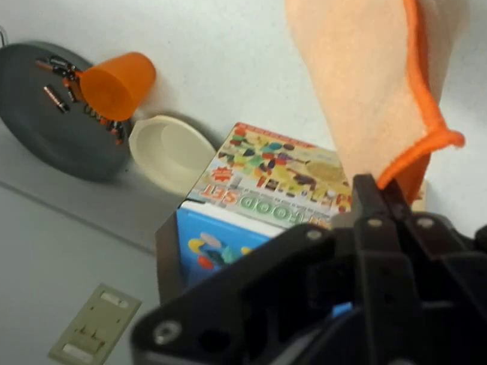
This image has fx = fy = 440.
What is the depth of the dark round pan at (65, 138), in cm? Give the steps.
Physical size: about 25.9 cm
Opposite edges: (14, 44), (105, 180)
Apparent size = sqrt((105 - 14)^2 + (180 - 44)^2) = 164 px
Depth = focal length * physical size / apparent size = 440 * 25.9 / 164 = 69.5 cm
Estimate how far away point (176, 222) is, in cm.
53.4
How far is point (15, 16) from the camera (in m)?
0.655
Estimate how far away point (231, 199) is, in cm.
53.2
